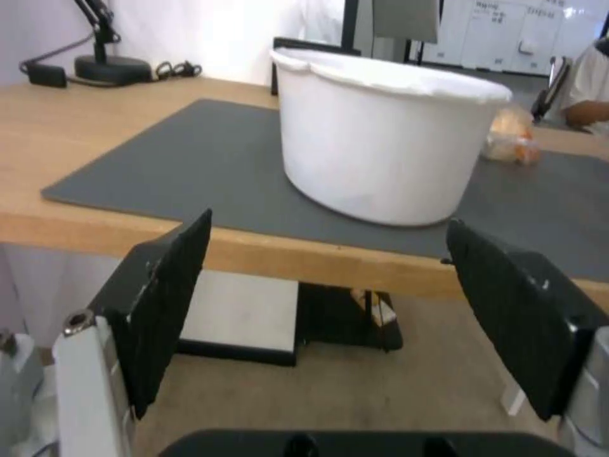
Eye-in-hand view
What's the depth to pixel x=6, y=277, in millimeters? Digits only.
1050
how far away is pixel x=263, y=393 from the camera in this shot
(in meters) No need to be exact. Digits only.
1.08
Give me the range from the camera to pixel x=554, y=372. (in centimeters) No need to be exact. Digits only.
8
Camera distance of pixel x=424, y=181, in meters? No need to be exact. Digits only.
0.28
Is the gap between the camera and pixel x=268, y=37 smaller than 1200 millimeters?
yes
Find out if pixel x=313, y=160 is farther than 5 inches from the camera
yes
